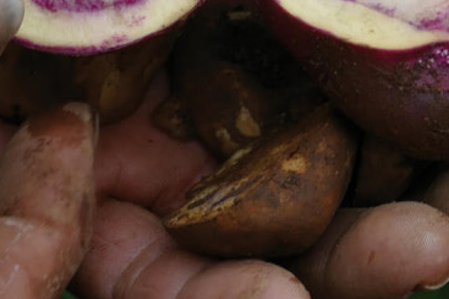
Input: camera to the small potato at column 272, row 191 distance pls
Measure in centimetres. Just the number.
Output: 34.2
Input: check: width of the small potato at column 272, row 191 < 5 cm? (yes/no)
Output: yes
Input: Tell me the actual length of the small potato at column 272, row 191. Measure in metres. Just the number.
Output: 0.040
